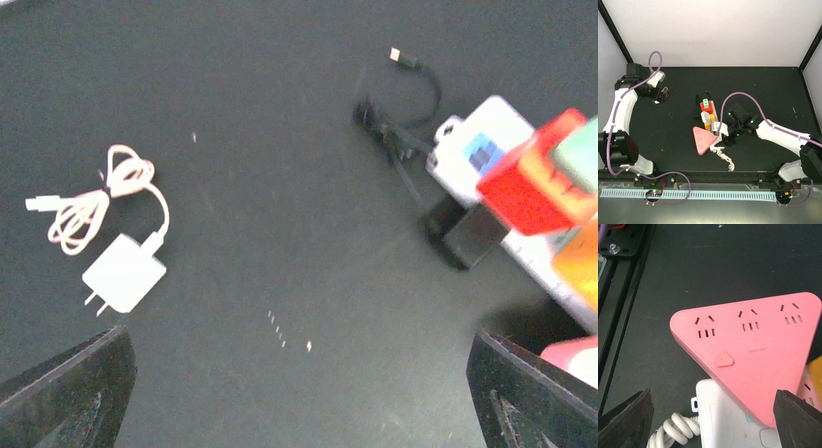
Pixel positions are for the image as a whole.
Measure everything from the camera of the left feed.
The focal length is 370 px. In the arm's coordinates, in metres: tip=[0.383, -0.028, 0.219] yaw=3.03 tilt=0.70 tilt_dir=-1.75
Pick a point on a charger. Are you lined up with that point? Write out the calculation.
Charger: pixel (124, 273)
Going straight down, the gripper lands at: (287, 331)
Error right in the image ≈ -0.123 m
Error up in the image ≈ 0.042 m
Image right, in the arm's axes = (cos(yaw), sin(yaw)) = (cos(3.03), sin(3.03)) = (-0.994, 0.111)
Image up, in the arm's axes = (-sin(yaw), cos(yaw)) = (-0.111, -0.994)
Move = error right × image right + error up × image up = -0.123 × (-0.994, 0.111) + 0.042 × (-0.111, -0.994) = (0.118, -0.055) m
New position = tip + move = (0.383, -0.028) + (0.118, -0.055) = (0.501, -0.083) m
Distance to move = √(0.118² + (-0.055)²) = 0.130 m
Lined up (within 0.02 m)? 0.130 ≥ 0.02, so no
